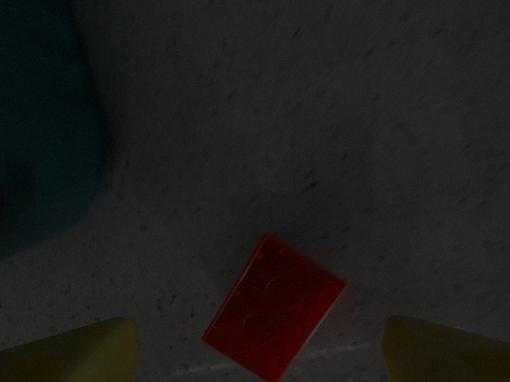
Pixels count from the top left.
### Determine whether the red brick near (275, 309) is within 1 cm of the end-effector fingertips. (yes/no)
No.

